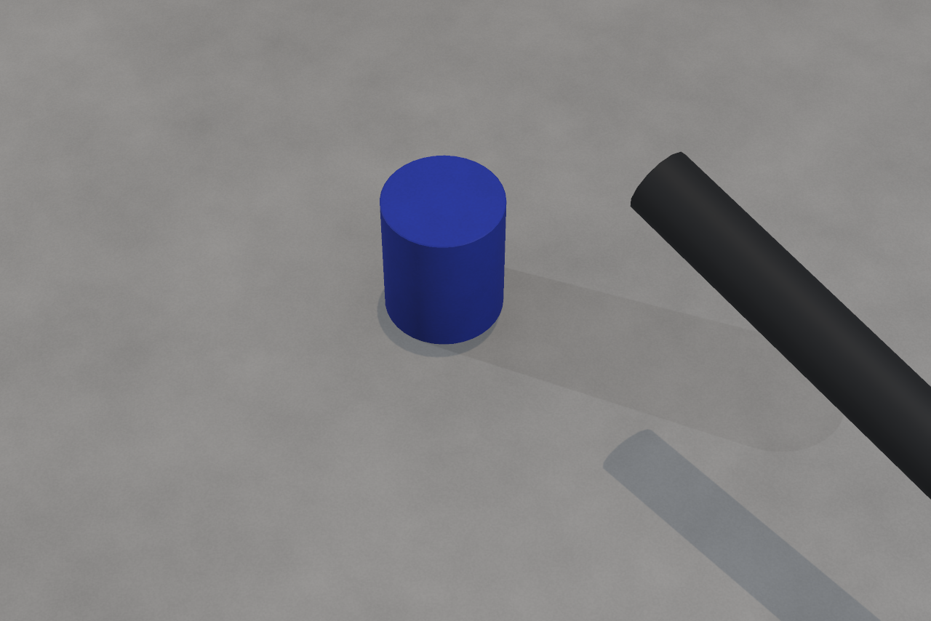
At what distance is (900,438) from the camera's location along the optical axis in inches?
17.41

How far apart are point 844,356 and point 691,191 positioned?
6.3cm

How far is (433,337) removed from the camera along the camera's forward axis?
1.931 ft

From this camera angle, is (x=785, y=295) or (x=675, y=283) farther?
(x=675, y=283)

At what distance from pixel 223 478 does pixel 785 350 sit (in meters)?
0.199

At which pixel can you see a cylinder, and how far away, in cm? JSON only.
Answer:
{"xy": [443, 249], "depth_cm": 55.2}

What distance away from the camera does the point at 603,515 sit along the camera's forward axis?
0.546 meters

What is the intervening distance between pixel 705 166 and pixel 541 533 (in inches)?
7.12

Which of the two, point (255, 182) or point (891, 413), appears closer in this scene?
point (891, 413)

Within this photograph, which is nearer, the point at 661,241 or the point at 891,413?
the point at 891,413

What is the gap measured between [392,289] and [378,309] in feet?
0.070

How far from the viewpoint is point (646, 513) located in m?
0.547

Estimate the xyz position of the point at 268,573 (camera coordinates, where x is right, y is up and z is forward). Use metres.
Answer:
(-0.063, -0.084, 0.532)

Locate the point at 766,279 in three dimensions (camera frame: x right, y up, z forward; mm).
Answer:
(83, 9, 459)

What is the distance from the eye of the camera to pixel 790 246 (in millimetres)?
622

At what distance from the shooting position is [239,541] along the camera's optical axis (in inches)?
21.24

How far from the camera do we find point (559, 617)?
522 millimetres

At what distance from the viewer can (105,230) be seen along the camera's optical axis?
0.626 meters
